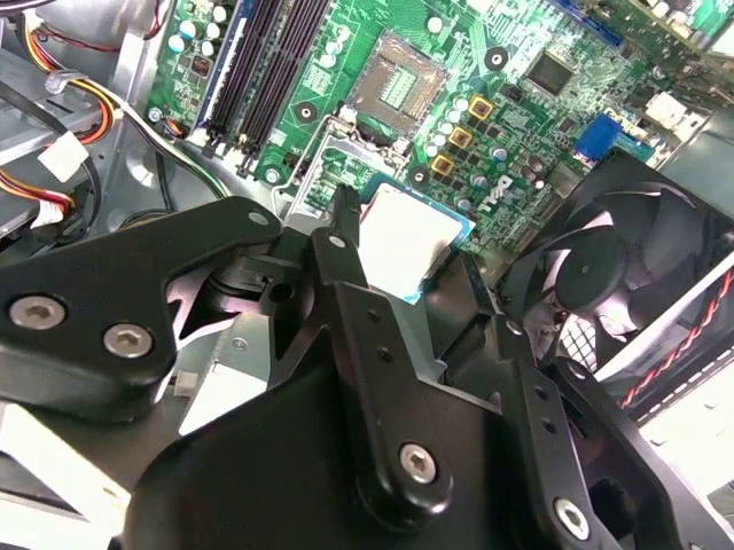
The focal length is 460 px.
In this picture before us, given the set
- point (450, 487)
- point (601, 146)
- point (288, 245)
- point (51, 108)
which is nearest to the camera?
point (450, 487)

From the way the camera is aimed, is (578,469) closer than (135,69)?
Yes

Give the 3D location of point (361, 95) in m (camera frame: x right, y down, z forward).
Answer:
(-0.002, -0.096, 0.247)

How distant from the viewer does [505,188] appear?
0.28 meters

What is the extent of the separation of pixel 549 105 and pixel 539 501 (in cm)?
23.3

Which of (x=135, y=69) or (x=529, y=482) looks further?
(x=135, y=69)

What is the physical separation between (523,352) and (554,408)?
0.078 ft

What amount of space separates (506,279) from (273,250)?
0.17 metres

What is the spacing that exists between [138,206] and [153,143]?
5.7 cm

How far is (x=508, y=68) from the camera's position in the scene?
24.0 centimetres

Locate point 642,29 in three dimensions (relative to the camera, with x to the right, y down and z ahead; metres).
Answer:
(0.112, -0.098, 0.181)

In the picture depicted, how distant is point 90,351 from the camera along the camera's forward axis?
6.1 cm

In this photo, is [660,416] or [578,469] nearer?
[578,469]

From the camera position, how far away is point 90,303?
68 millimetres

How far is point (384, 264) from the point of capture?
0.16 meters

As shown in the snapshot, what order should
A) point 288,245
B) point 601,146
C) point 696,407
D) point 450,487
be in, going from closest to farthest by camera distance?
point 450,487
point 288,245
point 696,407
point 601,146

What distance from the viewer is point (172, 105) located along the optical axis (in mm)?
253

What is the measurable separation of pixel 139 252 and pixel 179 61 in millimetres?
201

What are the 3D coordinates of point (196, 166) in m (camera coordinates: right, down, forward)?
(-0.100, -0.062, 0.267)

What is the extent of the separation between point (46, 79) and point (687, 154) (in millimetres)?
311

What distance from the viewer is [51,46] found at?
0.25 metres

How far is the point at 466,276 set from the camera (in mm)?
143

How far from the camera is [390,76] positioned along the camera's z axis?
0.24 m
